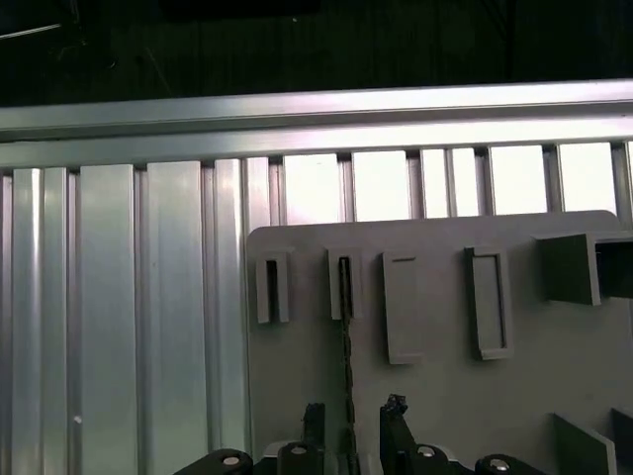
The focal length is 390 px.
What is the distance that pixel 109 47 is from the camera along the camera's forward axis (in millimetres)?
972

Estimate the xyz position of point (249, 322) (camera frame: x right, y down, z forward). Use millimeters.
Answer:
(-35, 43, 212)

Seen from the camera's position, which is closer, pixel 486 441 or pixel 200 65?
pixel 486 441

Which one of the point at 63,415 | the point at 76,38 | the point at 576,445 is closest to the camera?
the point at 576,445

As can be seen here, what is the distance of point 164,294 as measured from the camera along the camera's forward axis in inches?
8.48

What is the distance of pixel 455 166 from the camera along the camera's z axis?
0.22 meters

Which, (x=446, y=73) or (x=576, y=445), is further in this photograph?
(x=446, y=73)

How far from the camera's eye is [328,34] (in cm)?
98.9

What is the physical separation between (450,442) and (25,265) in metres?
0.25

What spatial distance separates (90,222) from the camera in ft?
0.71

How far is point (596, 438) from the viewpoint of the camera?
0.578 ft

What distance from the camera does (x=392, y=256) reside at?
203mm

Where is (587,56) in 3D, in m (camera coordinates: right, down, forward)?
(0.713, -0.485, 1.013)

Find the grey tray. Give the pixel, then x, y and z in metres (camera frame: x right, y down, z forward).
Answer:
[445, 406], at (0.070, 0.088, 0.210)

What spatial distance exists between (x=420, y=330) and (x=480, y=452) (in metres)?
0.07

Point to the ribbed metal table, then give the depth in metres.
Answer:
(119, 317), 0.215 metres

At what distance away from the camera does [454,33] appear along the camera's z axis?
1.00 metres

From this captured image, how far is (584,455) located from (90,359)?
0.840 feet

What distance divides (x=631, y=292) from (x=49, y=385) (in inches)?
12.16
